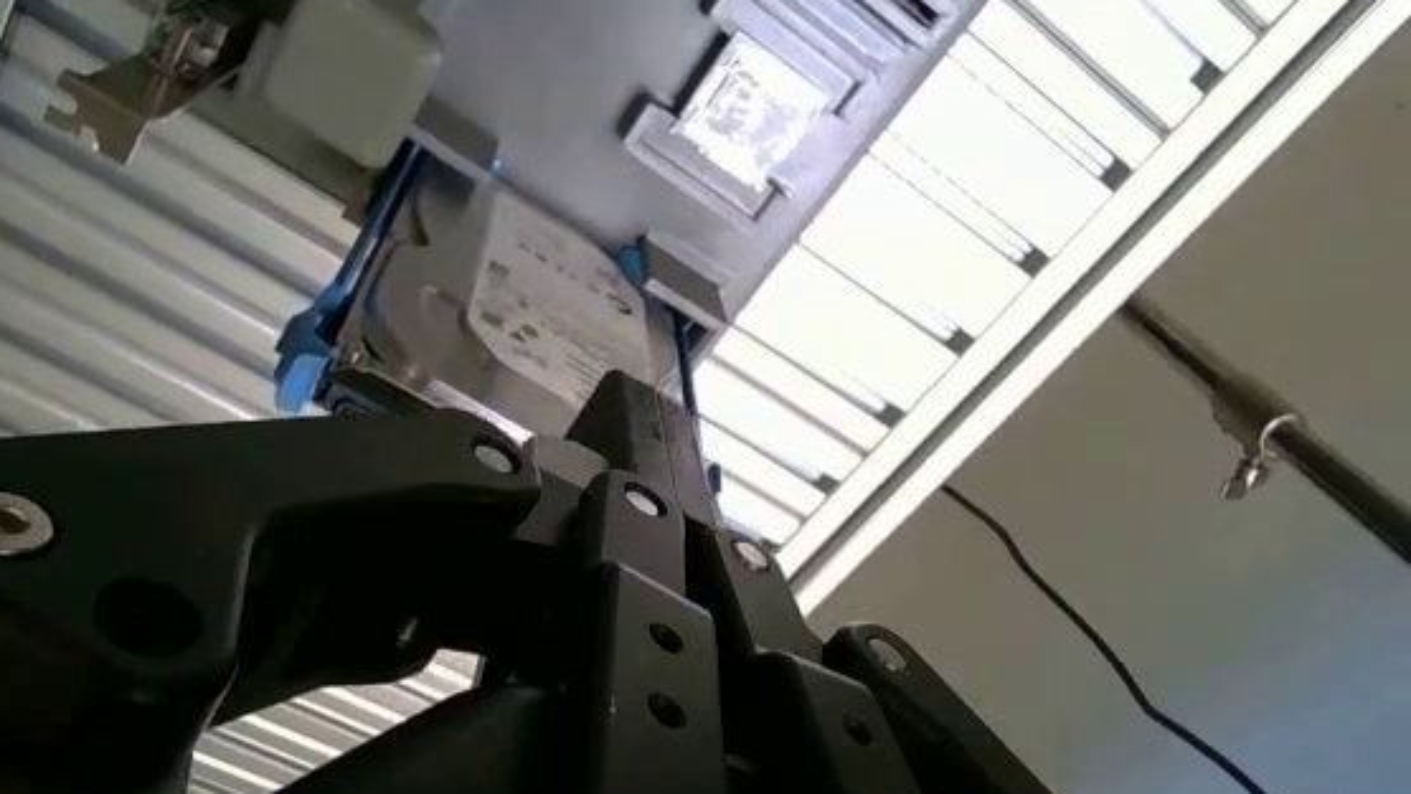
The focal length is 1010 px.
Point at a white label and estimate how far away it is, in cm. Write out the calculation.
Location: (557, 310)
Endpoints: (483, 266), (648, 361)
Size in pixels = √((648 − 483)² + (361 − 266)²) = 190 px
Actual size ≈ 5.7 cm
Distance = focal length × actual size ÷ size in pixels = 1010 × 5.7 ÷ 190 = 30.3 cm
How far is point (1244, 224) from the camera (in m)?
1.183
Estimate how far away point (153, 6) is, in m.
0.319
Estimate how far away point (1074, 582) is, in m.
1.524
